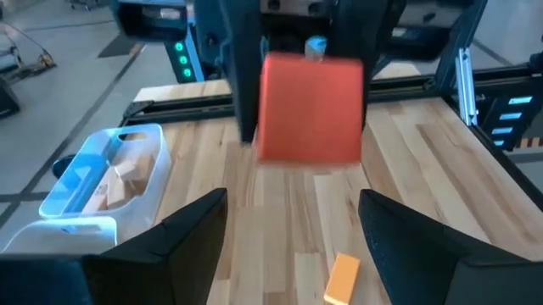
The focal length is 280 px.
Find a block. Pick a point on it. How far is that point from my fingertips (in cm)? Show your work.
Where the fingertips would meet: at (298, 203), depth ≈ 11.0 cm
Block: at (336, 284), depth ≈ 33.3 cm
Ahead = object depth − fingertip depth = 33.3 − 11.0 = 22.3 cm
Right of the fingertips ≈ 6.6 cm
Down from the fingertips ≈ 13.8 cm
Distance = √(ahead² + right² + down²) = √(22.3² + 6.6² + 13.8²) = 27.0 cm
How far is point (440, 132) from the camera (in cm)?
52.4
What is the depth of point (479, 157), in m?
0.467
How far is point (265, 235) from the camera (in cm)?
40.5
